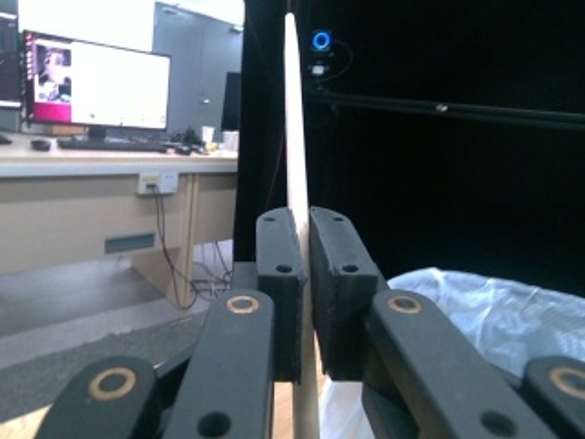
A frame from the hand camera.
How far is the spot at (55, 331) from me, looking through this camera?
about 151.2 centimetres

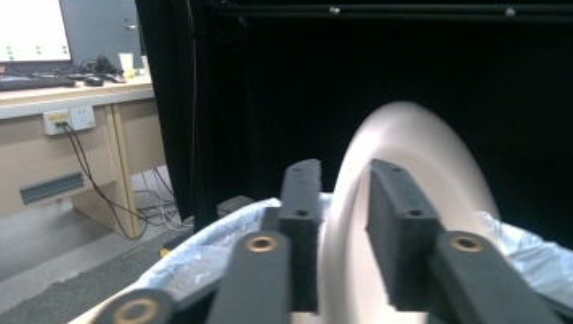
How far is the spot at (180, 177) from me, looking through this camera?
about 155.3 centimetres

